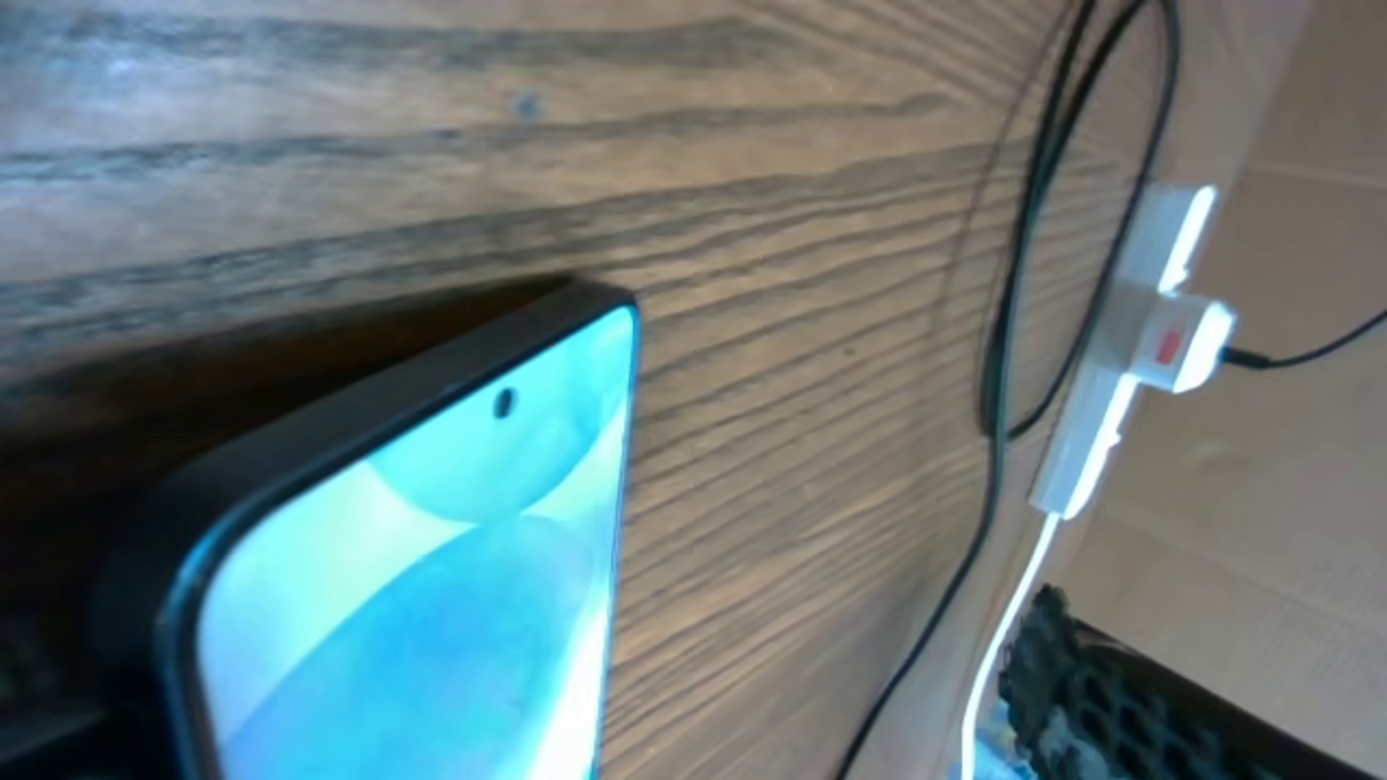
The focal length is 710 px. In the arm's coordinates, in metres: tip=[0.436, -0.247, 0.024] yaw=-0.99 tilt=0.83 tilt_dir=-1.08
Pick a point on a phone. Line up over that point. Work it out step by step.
Phone: pixel (363, 583)
Spot straight below the gripper: (585, 562)
Error right in the picture ≈ -0.033 m
Error up in the picture ≈ 0.026 m, ignoring height (the point only appears below the landing spot because of the viewpoint)
Picture right, in the arm's axes = (cos(yaw), sin(yaw)) = (cos(-0.99), sin(-0.99)) = (0.549, -0.836)
Picture up, in the arm's axes = (-sin(yaw), cos(yaw)) = (0.836, 0.549)
Move = error right × picture right + error up × picture up = -0.033 × (0.549, -0.836) + 0.026 × (0.836, 0.549) = (0.004, 0.042) m
Goal = tip + move = (0.436, -0.247) + (0.004, 0.042) = (0.440, -0.205) m
Length of the move = √(0.004² + 0.042²) = 0.042 m
Already lined up (within 0.02 m)? 0.042 ≥ 0.02, so no
